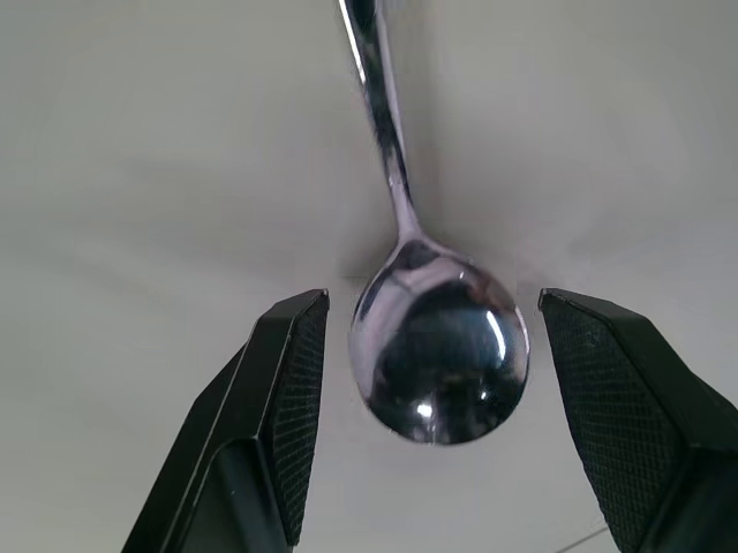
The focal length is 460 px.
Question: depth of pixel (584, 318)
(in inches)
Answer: 3.2

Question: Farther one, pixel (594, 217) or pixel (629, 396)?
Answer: pixel (594, 217)

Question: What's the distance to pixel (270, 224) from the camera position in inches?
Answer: 4.0

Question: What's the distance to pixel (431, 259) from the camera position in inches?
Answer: 3.9

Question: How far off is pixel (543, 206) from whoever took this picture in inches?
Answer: 4.1

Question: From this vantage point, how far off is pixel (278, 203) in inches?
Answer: 3.9

